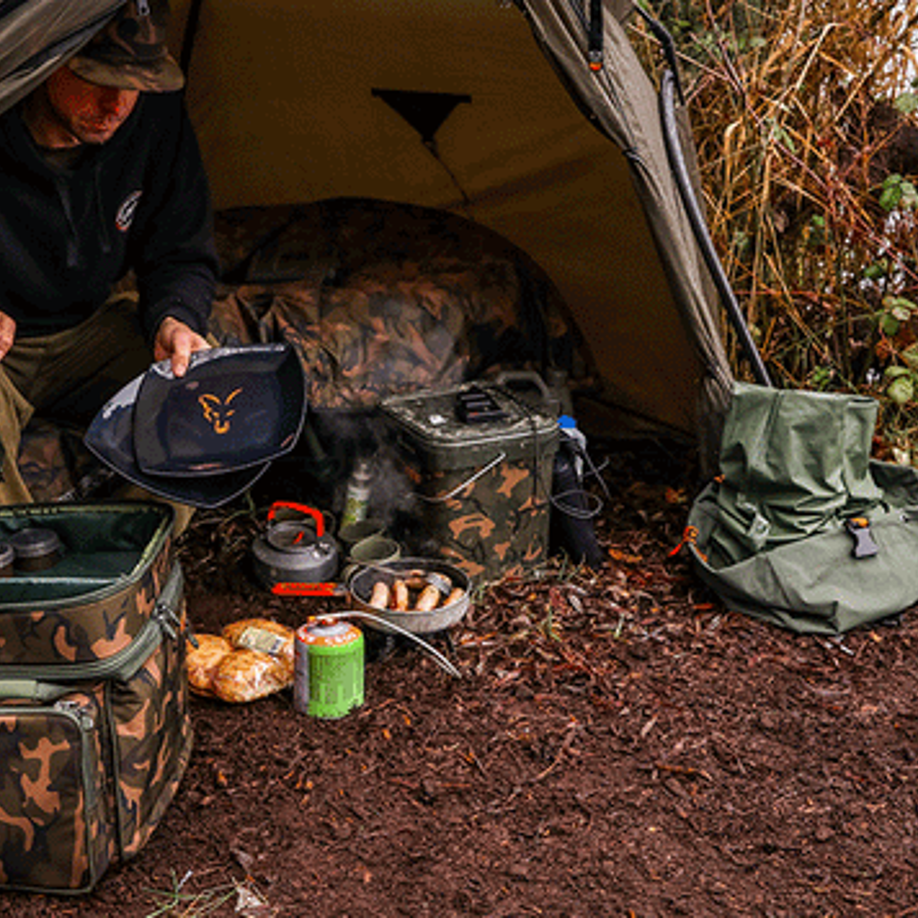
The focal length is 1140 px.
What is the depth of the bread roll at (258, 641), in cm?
327.0
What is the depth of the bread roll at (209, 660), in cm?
317.9
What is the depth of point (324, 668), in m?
3.03
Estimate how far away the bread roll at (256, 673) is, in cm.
313.1
